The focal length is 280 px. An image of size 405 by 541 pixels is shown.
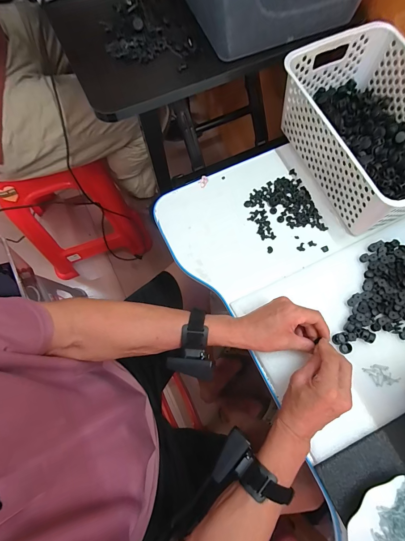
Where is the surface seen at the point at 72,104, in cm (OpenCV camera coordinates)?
(-27.2, -33.8, 70.2)

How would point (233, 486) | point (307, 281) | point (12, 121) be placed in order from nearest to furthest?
point (233, 486)
point (307, 281)
point (12, 121)

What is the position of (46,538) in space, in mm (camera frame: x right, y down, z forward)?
(-120, 209, 192)

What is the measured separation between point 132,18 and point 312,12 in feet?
0.96

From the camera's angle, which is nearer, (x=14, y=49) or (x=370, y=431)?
(x=370, y=431)

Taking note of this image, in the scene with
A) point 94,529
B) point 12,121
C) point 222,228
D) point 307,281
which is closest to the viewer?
point 94,529

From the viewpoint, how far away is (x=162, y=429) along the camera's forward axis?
53.0 cm

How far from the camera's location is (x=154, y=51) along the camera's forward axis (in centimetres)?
54.2

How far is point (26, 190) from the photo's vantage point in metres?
0.87

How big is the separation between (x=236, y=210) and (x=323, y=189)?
16.2 centimetres

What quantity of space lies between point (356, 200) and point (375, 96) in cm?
25.0

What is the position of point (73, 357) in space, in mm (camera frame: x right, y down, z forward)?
(-168, 121, 370)

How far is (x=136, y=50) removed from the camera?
0.54m

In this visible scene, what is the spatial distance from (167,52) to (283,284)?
1.409 ft

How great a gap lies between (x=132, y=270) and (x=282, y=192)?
816 mm

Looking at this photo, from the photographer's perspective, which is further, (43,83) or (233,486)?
(43,83)

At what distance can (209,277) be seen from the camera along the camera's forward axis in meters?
0.48

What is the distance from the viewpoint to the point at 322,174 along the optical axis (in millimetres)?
519

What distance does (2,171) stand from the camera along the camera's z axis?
762 mm

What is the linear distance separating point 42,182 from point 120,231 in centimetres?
29.6

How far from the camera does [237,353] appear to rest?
3.291 ft

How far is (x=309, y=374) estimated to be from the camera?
0.35 meters
